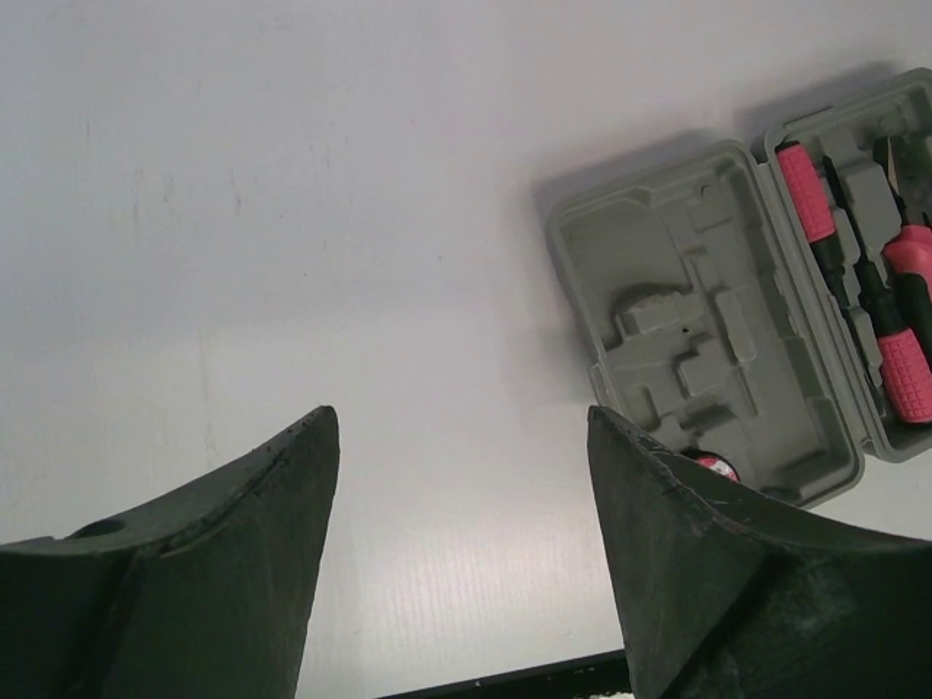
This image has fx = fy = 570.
lateral offset of the red-handled screwdriver @ <905, 370> from the gripper fingers? [metres] Format: JSON Positive means right.
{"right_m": 0.247}

By how much should the gripper move forward to bring its tips level with the grey rounded-corner rectangular plastic case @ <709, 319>? [metres] Format: JSON
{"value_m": 0.130}

What's the approach-axis offset to the red-handled screwdriver @ <905, 370> from the fingertips? [metres] Format: JSON
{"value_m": 0.110}

How far does the grey rounded-corner rectangular plastic case sit to either side of the jaws? [metres] Format: JSON Count right as positive.
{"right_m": 0.135}

